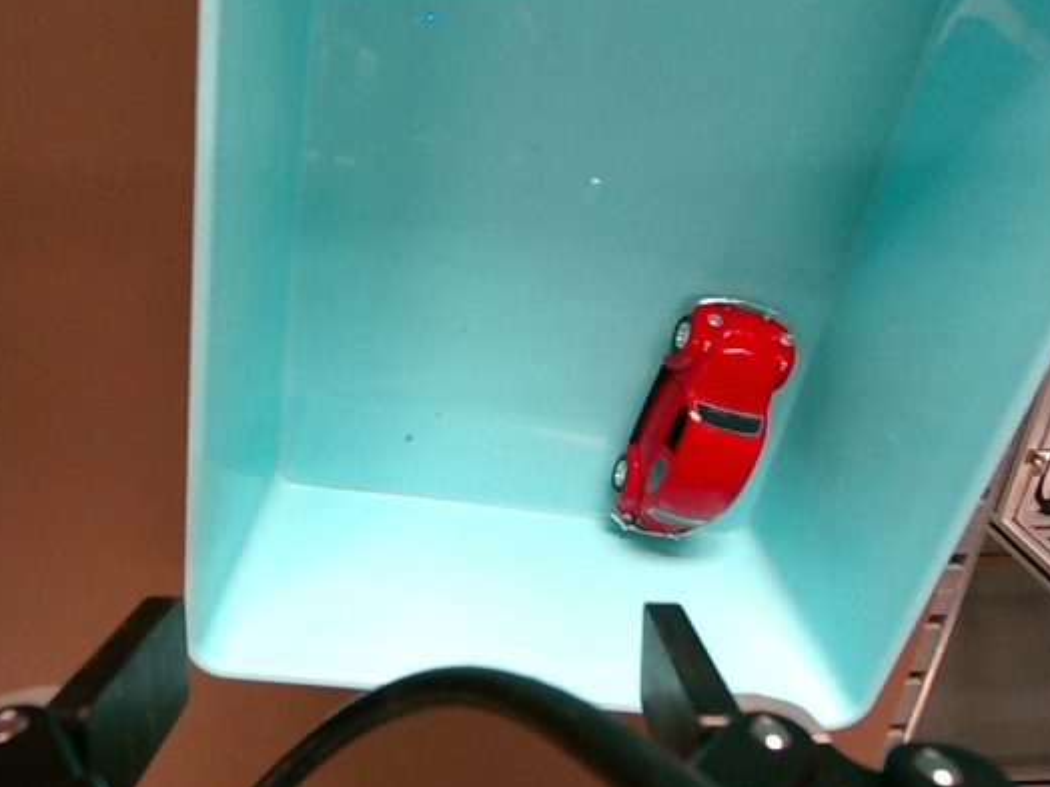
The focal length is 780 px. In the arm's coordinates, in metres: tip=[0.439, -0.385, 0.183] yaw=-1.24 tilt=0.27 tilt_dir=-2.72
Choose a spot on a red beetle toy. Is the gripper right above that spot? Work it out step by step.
Red beetle toy: pixel (710, 419)
Where the gripper would land: (430, 341)
Gap right in the image ≈ 0.108 m
Gap up in the image ≈ -0.025 m
Image right, in the arm's axes = (cos(yaw), sin(yaw)) = (cos(-1.24), sin(-1.24)) = (0.325, -0.946)
Image up, in the arm's axes = (-sin(yaw), cos(yaw)) = (0.946, 0.325)
Move = gap right × image right + gap up × image up = 0.108 × (0.325, -0.946) + (-0.025) × (0.946, 0.325) = (0.011, -0.110) m
Goal = tip + move = (0.439, -0.385) + (0.011, -0.110) = (0.450, -0.495) m
Distance to move = √(0.011² + (-0.110)²) = 0.111 m
Lined up (within 0.02 m)? 0.111 ≥ 0.02, so no
